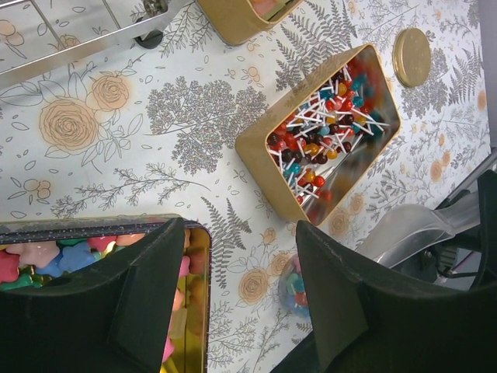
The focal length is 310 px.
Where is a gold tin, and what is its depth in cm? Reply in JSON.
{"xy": [411, 48], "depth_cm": 44.2}
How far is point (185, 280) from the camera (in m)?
0.28
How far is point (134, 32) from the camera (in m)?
0.19
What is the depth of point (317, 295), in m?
0.11
